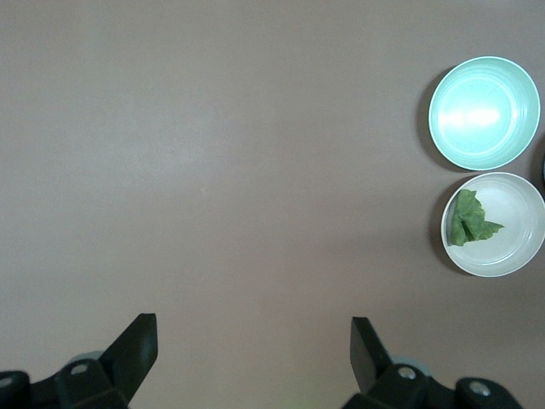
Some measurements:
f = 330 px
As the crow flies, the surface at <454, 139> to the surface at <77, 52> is 70.7 cm.
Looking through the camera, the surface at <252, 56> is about 59.5 cm away.
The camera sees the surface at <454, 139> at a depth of 60.6 cm.
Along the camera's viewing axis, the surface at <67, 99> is 60.5 cm out.
